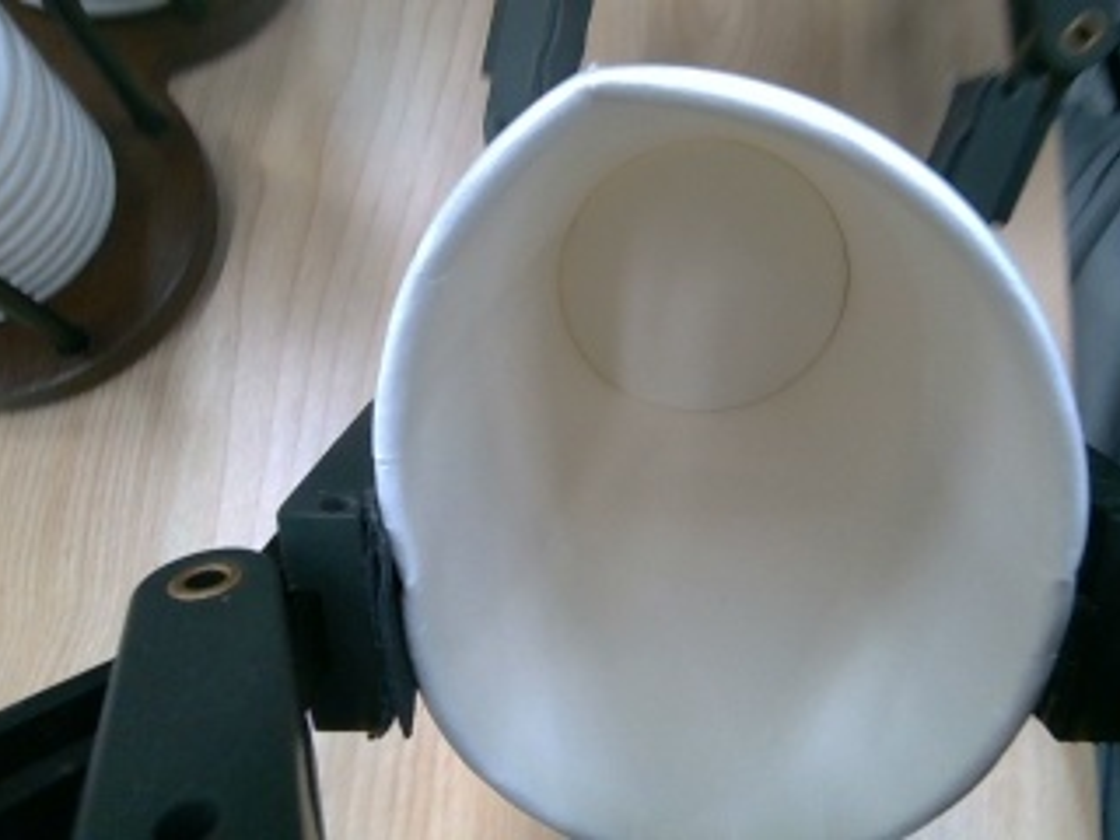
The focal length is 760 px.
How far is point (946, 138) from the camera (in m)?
0.127
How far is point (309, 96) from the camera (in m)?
0.227
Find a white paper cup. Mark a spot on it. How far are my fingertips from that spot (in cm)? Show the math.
Where the fingertips would meet: pixel (681, 463), depth ≈ 11.2 cm
White paper cup: pixel (726, 488), depth ≈ 12.4 cm
Ahead = object depth - fingertip depth = 12.4 - 11.2 = 1.2 cm
Right of the fingertips ≈ 0.8 cm
Down from the fingertips ≈ 0.5 cm
Distance = √(ahead² + right² + down²) = √(1.2² + 0.8² + 0.5²) = 1.5 cm
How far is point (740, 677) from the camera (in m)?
0.090
